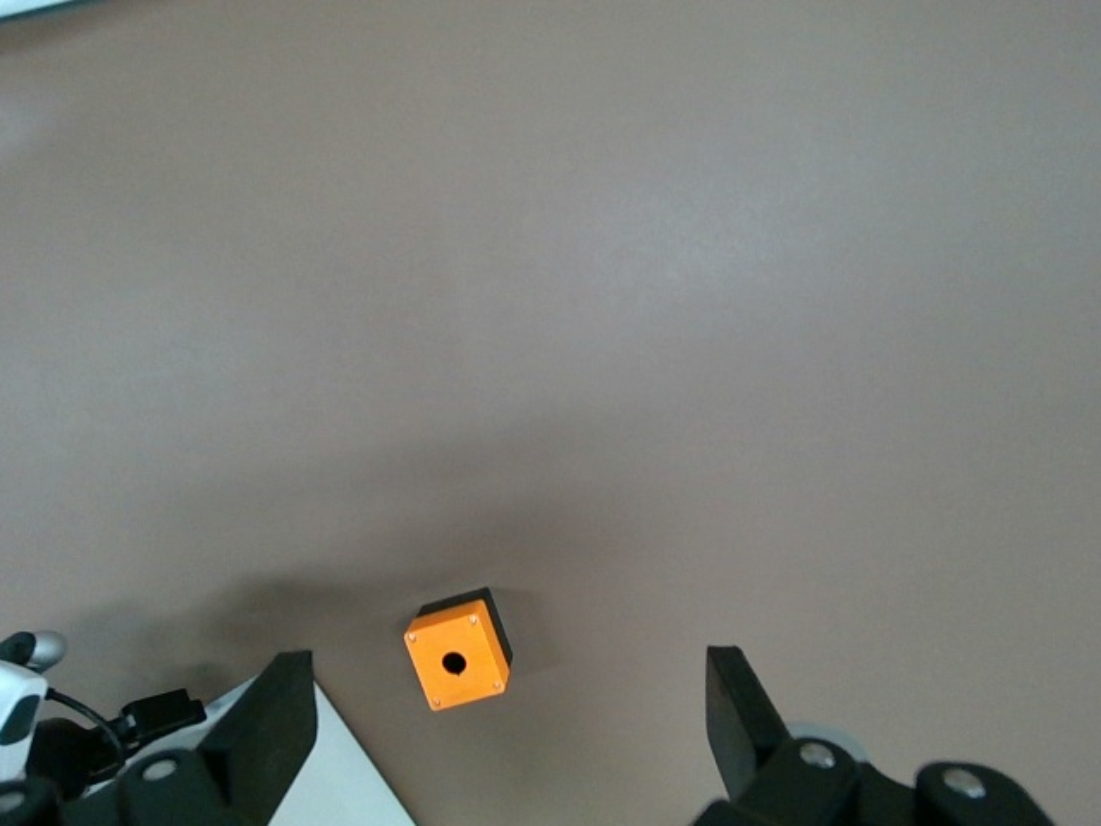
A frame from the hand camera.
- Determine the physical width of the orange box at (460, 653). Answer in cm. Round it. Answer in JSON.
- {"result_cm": 9}
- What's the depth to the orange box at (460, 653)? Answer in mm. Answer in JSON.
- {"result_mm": 613}
